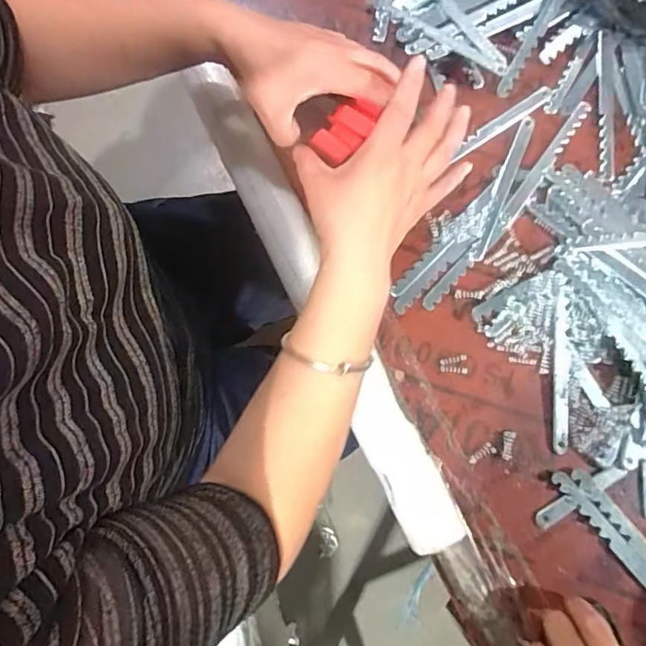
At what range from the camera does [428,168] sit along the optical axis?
40.3cm

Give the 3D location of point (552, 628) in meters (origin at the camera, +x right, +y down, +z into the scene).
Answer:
(0.165, 0.219, 0.425)

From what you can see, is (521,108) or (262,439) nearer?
(262,439)

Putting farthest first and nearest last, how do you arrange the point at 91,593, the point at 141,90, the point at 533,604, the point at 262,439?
1. the point at 141,90
2. the point at 533,604
3. the point at 262,439
4. the point at 91,593

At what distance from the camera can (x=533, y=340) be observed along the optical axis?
18.38 inches

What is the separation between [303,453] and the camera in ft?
1.176

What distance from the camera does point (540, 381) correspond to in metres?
0.467

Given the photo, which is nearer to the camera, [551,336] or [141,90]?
[551,336]

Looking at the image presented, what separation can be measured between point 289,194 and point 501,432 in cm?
26.7

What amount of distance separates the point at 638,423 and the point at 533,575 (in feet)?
0.486

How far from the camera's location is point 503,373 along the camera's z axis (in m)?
0.467

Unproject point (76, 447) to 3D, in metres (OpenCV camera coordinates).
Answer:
(-0.110, 0.055, 0.236)

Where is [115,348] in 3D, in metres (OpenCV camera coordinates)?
(-0.115, 0.014, 0.290)

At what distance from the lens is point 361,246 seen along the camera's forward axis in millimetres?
374

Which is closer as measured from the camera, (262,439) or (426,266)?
(262,439)

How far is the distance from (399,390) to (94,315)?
0.263 meters

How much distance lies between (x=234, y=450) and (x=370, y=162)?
0.220 m

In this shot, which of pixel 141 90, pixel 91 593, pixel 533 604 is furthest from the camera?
pixel 141 90

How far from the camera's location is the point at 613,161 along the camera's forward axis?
494 mm

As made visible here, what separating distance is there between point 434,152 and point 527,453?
0.257 meters

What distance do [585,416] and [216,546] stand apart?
32.5 centimetres

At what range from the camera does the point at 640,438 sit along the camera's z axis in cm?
46.2

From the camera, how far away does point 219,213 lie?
0.630 m
